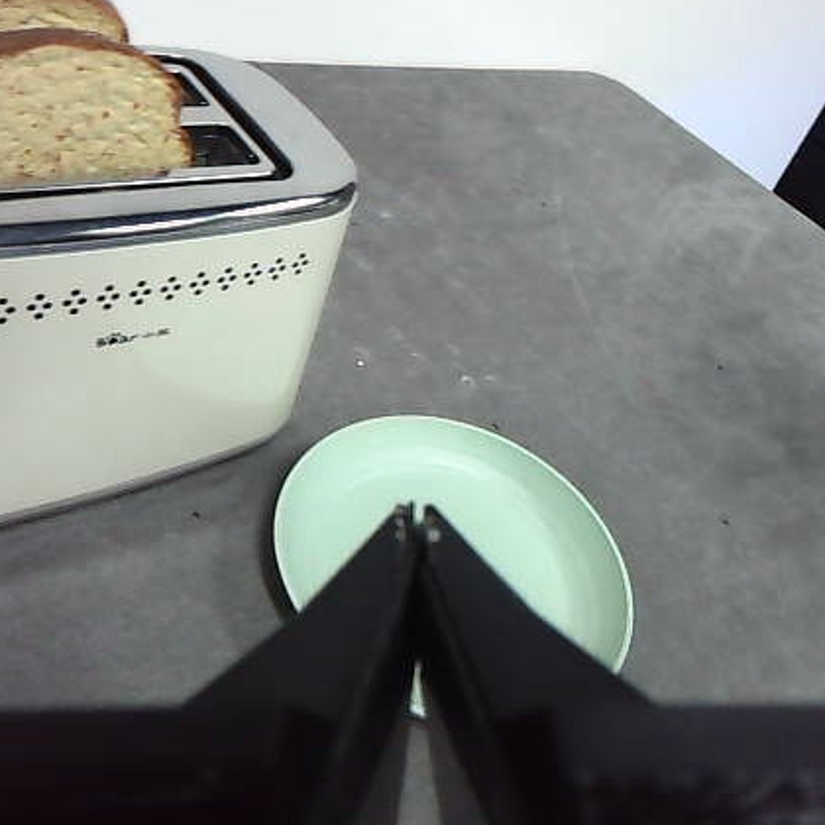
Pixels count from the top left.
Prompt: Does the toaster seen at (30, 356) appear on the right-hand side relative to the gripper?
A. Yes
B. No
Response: B

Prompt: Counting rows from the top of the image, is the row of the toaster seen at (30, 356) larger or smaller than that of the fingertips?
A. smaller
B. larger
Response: A

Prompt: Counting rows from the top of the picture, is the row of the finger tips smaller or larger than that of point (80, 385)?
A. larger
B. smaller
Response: A

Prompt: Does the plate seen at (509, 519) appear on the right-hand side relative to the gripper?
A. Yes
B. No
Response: A

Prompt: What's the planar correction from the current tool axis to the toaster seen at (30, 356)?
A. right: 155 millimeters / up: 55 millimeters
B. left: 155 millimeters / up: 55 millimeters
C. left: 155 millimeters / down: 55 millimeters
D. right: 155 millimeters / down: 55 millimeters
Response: C

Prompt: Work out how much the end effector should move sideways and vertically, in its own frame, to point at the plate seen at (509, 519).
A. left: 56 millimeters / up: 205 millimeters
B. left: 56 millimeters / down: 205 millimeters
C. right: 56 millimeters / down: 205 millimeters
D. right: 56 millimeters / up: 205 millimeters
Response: C

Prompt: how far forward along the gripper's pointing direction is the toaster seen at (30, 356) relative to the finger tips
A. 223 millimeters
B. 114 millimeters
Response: A

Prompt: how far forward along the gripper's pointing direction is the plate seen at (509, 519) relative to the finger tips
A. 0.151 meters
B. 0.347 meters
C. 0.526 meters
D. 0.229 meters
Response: B

